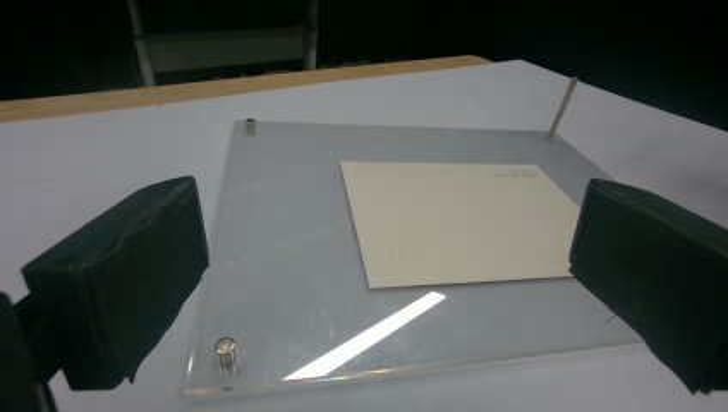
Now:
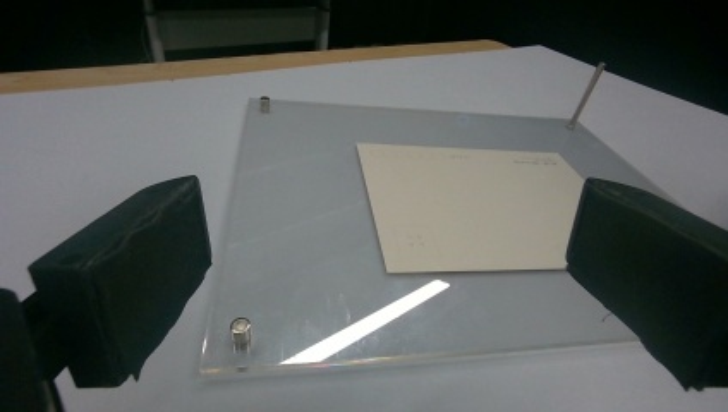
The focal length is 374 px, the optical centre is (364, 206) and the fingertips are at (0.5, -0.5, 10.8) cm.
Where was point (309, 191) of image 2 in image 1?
[294, 210]
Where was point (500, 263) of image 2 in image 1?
[487, 274]
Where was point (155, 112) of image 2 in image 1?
[142, 137]
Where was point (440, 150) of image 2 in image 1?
[422, 165]
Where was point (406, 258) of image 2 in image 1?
[389, 273]
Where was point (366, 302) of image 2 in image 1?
[349, 318]
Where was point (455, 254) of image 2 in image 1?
[439, 267]
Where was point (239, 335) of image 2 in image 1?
[224, 355]
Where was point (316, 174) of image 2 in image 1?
[301, 193]
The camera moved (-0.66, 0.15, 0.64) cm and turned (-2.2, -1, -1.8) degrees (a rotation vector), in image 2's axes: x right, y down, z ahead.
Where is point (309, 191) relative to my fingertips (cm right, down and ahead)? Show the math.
Same point in image 1: (294, 210)
Lens distortion: small
With the camera's turn undone = (294, 210) rotated by (2.2, 1, 1.8) degrees = (301, 194)
Parallax in x = 301 − 309 = -8 px, too small to triangulate
Estimated depth ≈ 24.3 cm
Right of the camera = (x − centre x) × depth / focal length = (309 − 364) × 24.3 / 374 = -3.6 cm
Down from the camera = (y − centre y) × depth / focal length = (191 − 206) × 24.3 / 374 = -1.0 cm
From the fingertips = (right, down, depth) − fingertips = (-3.6, -1.0, 24.3) − (0.5, -0.5, 10.8) = (-4.1, -0.5, 13.5) cm
Would closing now pinch that exact spot? no
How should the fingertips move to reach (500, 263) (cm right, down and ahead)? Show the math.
Same point in image 1: (487, 274)
Lens distortion: small
With the camera's turn undone = (487, 274) rotated by (2.2, 1, 1.8) degrees = (491, 264)
Parallax in x = 491 − 500 = -9 px, too small to triangulate
Estimated depth ≈ 21.5 cm
Right of the camera = (x − centre x) × depth / focal length = (500 − 364) × 21.5 / 374 = 7.8 cm
Down from the camera = (y − centre y) × depth / focal length = (263 − 206) × 21.5 / 374 = 3.3 cm
From the fingertips = (right, down, depth) − fingertips = (7.8, 3.3, 21.5) − (0.5, -0.5, 10.8) = (7.3, 3.8, 10.7) cm
Would closing now pinch that exact spot? no
